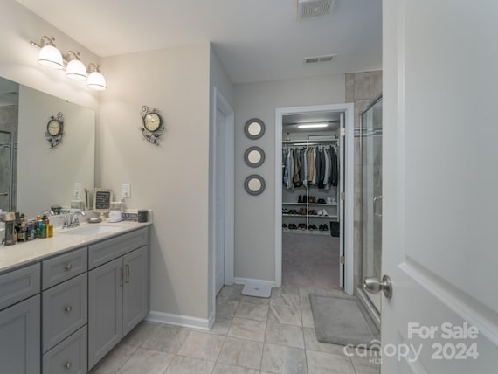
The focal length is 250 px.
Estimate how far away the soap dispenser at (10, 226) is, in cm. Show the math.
Endpoints: (9, 212), (9, 245)
Physical span ≈ 20.5 cm
Span in the image = 245 − 212 = 33 px
Distance from the camera = focal length × physical span / span in the image = 250 × 20.5 / 33 = 155.3 cm
